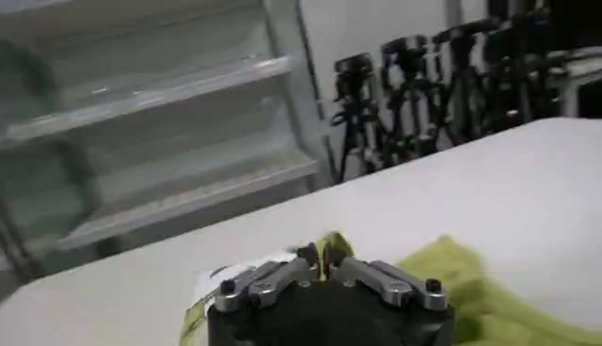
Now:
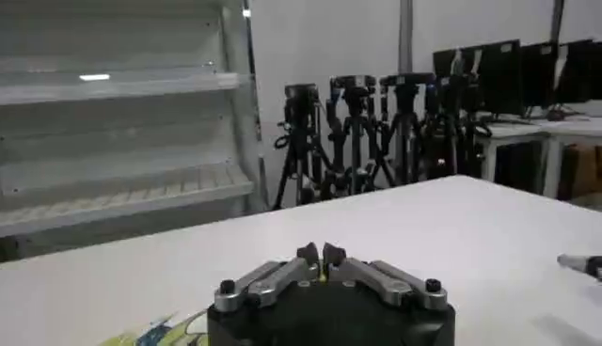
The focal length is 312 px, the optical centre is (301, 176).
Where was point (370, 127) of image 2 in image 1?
[426, 89]
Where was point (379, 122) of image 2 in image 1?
[436, 83]
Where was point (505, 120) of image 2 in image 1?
[586, 55]
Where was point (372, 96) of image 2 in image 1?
[425, 56]
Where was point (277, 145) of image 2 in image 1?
[333, 122]
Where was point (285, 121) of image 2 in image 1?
[339, 97]
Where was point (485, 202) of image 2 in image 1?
[590, 141]
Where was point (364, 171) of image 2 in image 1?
[426, 136]
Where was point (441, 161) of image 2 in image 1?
[511, 112]
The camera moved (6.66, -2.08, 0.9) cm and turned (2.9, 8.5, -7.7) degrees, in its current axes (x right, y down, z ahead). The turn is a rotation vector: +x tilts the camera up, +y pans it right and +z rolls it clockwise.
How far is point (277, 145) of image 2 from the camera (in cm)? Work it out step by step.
In image 1: (333, 122)
Lens distortion: small
With the camera's turn undone = (333, 122) rotated by (-2.9, -8.5, 7.7) degrees = (292, 140)
Shift in x = 292 - 277 = 15 px
Pixels from centre = 292 - 301 = -9 px
Depth = (focal length * move right - pixels from centre * move ahead) / shift = (312 * 6.66 - (-9) * 0.9) / 15 = (2077.92 - (-8.1)) / 15 = 2086.02 / 15 = 139.1 cm
